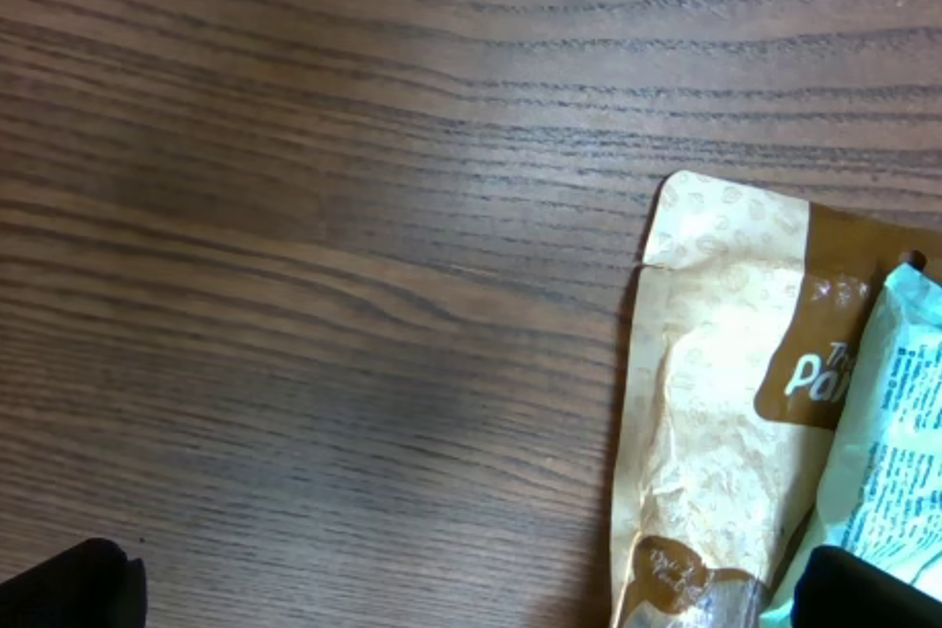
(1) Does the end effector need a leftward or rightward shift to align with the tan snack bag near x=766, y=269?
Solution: Right.
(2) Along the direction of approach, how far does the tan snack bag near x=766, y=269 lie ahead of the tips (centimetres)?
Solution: Approx. 10.7 cm.
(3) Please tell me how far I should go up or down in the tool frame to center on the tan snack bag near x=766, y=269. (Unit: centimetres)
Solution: Up: 0.8 cm.
